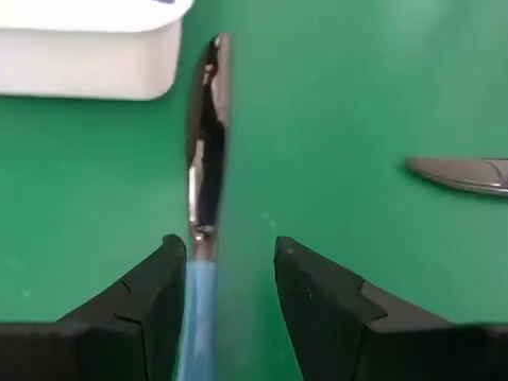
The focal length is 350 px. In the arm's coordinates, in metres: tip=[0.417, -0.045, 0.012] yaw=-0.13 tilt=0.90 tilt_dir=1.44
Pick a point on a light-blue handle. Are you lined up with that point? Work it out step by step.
Light-blue handle: pixel (195, 364)
Going straight down, the gripper lands at: (232, 270)
Error right in the picture ≈ -0.013 m
Error up in the picture ≈ -0.030 m
Picture right, in the arm's axes = (cos(yaw), sin(yaw)) = (cos(-0.13), sin(-0.13)) = (0.992, -0.130)
Picture up, in the arm's axes = (-sin(yaw), cos(yaw)) = (0.130, 0.992)
Move = error right × picture right + error up × picture up = -0.013 × (0.992, -0.130) + (-0.030) × (0.130, 0.992) = (-0.017, -0.028) m
Target = tip + move = (0.417, -0.045) + (-0.017, -0.028) = (0.400, -0.073) m
Distance to move = √((-0.017)² + (-0.028)²) = 0.033 m
Lined up (within 0.02 m)? 0.033 ≥ 0.02, so no
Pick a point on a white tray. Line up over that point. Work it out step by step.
White tray: pixel (36, 47)
Going straight down, the gripper lands at: (232, 270)
Error right in the picture ≈ -0.074 m
Error up in the picture ≈ 0.076 m
Picture right, in the arm's axes = (cos(yaw), sin(yaw)) = (cos(-0.13), sin(-0.13)) = (0.992, -0.130)
Picture up, in the arm's axes = (-sin(yaw), cos(yaw)) = (0.130, 0.992)
Move = error right × picture right + error up × picture up = -0.074 × (0.992, -0.130) + 0.076 × (0.130, 0.992) = (-0.064, 0.085) m
Target = tip + move = (0.417, -0.045) + (-0.064, 0.085) = (0.353, 0.040) m
Distance to move = √((-0.064)² + 0.085²) = 0.106 m
Lined up before moving (within 0.02 m)? 0.106 ≥ 0.02, so no
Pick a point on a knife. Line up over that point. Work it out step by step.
Knife: pixel (208, 104)
Going straight down, the gripper lands at: (232, 270)
Error right in the picture ≈ -0.008 m
Error up in the picture ≈ 0.072 m
Picture right, in the arm's axes = (cos(yaw), sin(yaw)) = (cos(-0.13), sin(-0.13)) = (0.992, -0.130)
Picture up, in the arm's axes = (-sin(yaw), cos(yaw)) = (0.130, 0.992)
Move = error right × picture right + error up × picture up = -0.008 × (0.992, -0.130) + 0.072 × (0.130, 0.992) = (0.001, 0.072) m
Target = tip + move = (0.417, -0.045) + (0.001, 0.072) = (0.418, 0.027) m
Distance to move = √(0.001² + 0.072²) = 0.072 m
Lined up before moving (within 0.02 m)? 0.072 ≥ 0.02, so no
